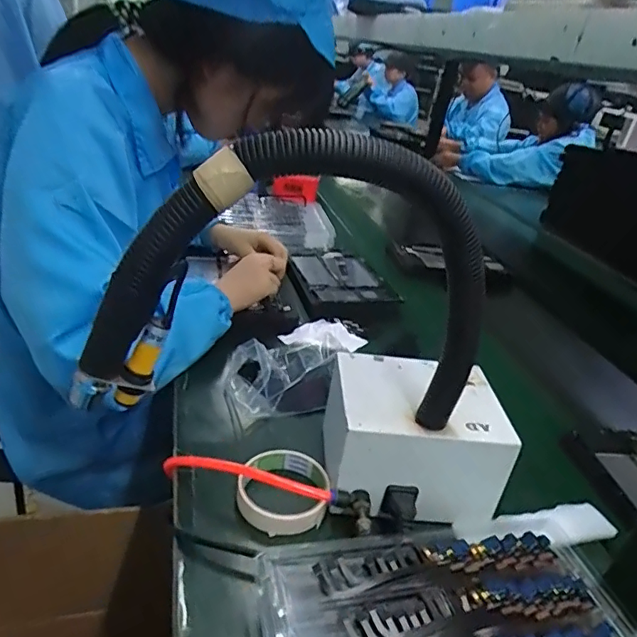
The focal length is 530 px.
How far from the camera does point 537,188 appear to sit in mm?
2088

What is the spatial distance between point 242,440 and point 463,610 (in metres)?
0.30

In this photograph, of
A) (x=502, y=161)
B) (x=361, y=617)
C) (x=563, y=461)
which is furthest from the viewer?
(x=502, y=161)

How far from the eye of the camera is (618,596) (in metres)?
0.42

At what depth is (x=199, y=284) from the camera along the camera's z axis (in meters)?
0.73

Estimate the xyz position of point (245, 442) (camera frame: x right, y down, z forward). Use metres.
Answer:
(-0.083, 0.140, 0.598)

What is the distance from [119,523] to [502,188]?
186.6cm

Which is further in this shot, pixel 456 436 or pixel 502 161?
pixel 502 161

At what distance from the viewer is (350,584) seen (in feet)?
1.27

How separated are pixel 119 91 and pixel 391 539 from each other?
0.61 metres

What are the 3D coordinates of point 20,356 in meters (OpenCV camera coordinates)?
(-0.438, 0.056, 0.776)

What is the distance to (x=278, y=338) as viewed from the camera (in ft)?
2.56

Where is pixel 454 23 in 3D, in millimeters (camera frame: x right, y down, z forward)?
(199, -430, 771)

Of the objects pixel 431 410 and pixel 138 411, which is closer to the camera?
pixel 431 410

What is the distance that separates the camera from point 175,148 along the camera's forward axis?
715 mm

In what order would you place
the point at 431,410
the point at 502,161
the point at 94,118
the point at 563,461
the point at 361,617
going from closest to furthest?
the point at 361,617 < the point at 431,410 < the point at 94,118 < the point at 563,461 < the point at 502,161

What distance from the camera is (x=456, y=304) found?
1.337 feet

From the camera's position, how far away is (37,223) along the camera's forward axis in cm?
59.9

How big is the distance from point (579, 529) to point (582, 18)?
511 millimetres

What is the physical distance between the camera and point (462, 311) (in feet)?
1.35

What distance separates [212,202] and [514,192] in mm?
2021

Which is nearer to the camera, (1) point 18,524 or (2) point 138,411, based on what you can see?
(1) point 18,524

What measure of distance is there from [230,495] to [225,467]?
3.5cm
